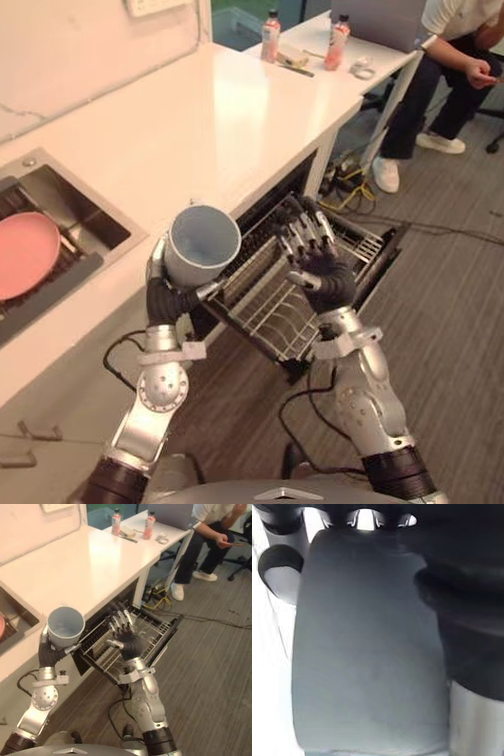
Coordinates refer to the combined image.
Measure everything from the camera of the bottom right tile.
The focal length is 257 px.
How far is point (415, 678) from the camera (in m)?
0.081
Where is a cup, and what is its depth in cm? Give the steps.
Position in the image: (371, 641)
Opposite edges: (368, 754), (374, 530)
Apparent size = √((374 − 368)² + (754 − 530)²) = 224 px
Real size ≈ 7.8 cm
Distance = focal length × real size ÷ apparent size = 257 × 7.8 ÷ 224 = 8.9 cm
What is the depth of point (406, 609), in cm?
8.4
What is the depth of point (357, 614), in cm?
8.3
